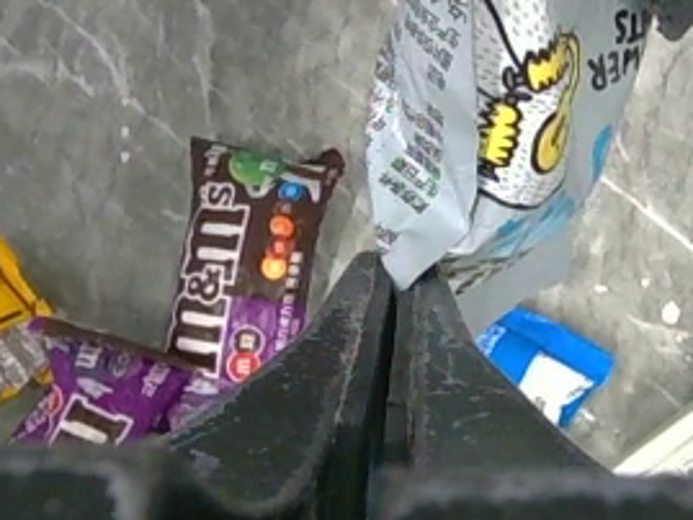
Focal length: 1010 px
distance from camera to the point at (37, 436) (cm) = 36.7
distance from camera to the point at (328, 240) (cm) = 40.4
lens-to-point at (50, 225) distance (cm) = 41.3
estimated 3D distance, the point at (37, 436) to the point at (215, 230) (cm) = 9.4
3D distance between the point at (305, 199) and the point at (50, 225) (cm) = 10.7
